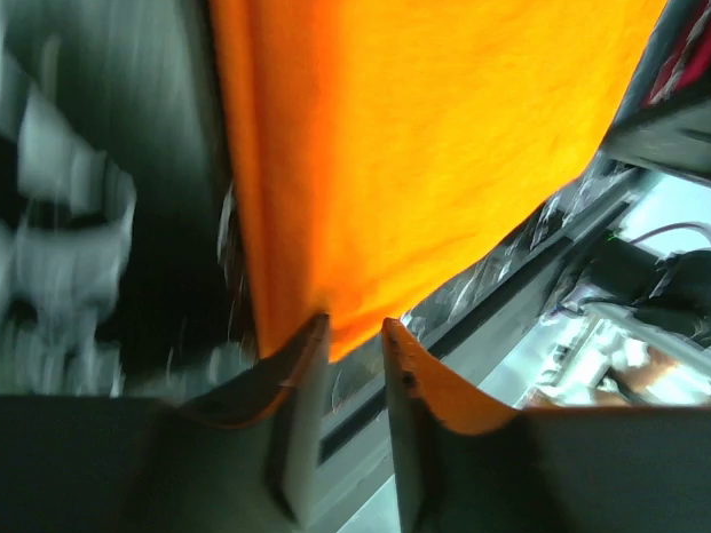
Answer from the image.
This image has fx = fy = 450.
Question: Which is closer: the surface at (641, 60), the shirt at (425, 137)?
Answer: The shirt at (425, 137).

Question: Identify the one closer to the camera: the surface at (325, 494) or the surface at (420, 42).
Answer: The surface at (420, 42).

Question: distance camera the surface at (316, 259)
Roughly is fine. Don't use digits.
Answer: Twelve centimetres.

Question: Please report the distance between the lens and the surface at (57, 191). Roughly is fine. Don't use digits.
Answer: Seven centimetres.

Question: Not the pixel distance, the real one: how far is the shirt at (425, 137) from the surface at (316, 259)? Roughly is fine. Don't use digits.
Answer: Five centimetres.

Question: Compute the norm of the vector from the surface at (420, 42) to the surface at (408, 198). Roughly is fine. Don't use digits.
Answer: Four centimetres.

